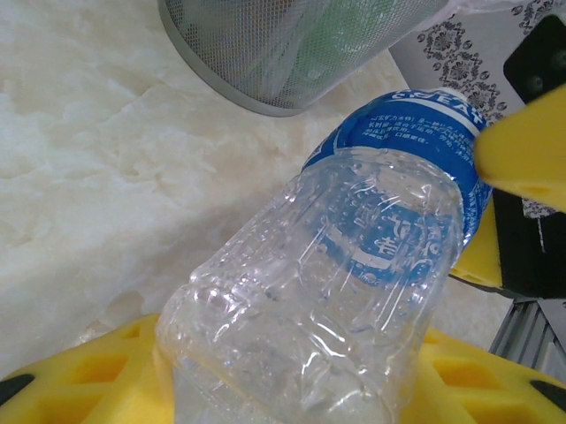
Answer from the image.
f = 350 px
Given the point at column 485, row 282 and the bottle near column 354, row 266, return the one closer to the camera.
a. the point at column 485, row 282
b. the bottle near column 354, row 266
b. the bottle near column 354, row 266
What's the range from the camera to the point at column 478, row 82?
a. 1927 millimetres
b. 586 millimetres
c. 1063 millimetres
b. 586 millimetres
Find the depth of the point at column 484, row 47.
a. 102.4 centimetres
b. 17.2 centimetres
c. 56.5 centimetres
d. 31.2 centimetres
c. 56.5 centimetres
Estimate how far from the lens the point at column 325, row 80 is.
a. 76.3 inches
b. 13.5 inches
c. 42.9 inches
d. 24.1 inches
b. 13.5 inches
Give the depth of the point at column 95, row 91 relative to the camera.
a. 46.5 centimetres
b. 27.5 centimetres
b. 27.5 centimetres
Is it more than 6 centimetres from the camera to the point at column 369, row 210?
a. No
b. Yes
b. Yes
